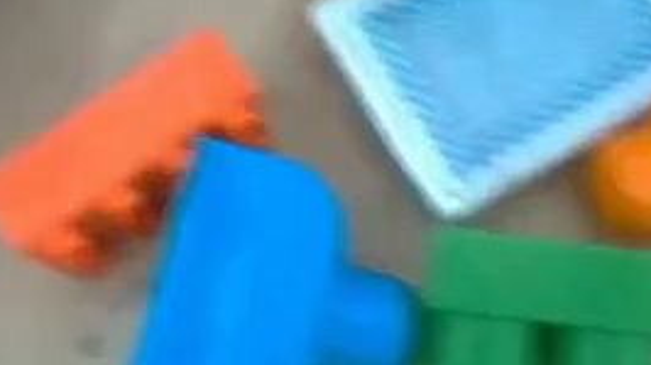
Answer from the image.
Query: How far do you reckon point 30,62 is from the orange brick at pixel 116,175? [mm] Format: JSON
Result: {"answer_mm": 60}
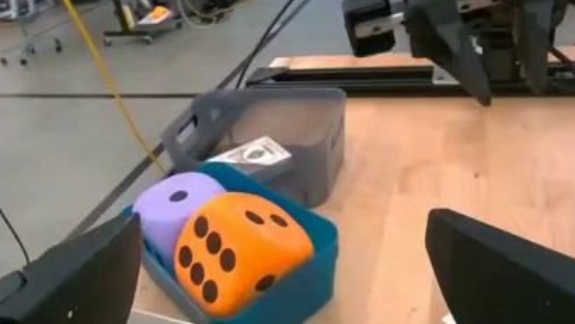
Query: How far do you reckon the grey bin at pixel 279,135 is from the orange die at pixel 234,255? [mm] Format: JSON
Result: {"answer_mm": 322}
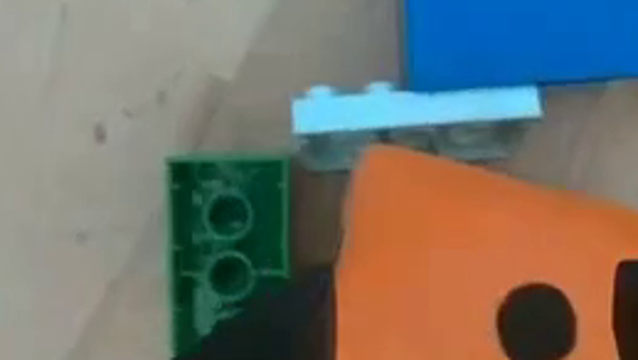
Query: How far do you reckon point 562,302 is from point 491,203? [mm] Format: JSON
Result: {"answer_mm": 24}
